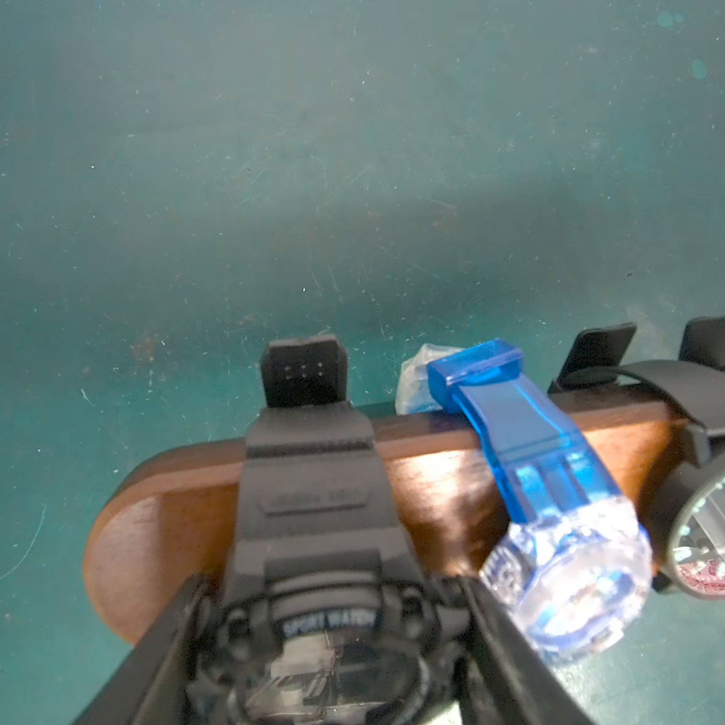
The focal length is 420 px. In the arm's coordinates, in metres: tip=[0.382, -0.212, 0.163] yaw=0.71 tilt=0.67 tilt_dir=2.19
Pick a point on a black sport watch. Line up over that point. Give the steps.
Black sport watch: at (330, 642)
Spot straight below the gripper: (329, 602)
Error right in the picture: about -0.002 m
Error up in the picture: about 0.002 m
Picture right, in the arm's axes = (cos(yaw), sin(yaw)) = (cos(0.71), sin(0.71)) = (0.758, 0.652)
Picture up, in the arm's axes = (-sin(yaw), cos(yaw)) = (-0.652, 0.758)
Move = error right * picture right + error up * picture up = -0.002 * (0.758, 0.652) + 0.002 * (-0.652, 0.758) = (-0.003, 0.000) m
Target = tip + move = (0.382, -0.212) + (-0.003, 0.000) = (0.379, -0.212) m
Distance to move = sqrt((-0.003)^2 + 0.000^2) = 0.003 m
Lined up already (within 0.02 m)? 0.003 < 0.02, so yes
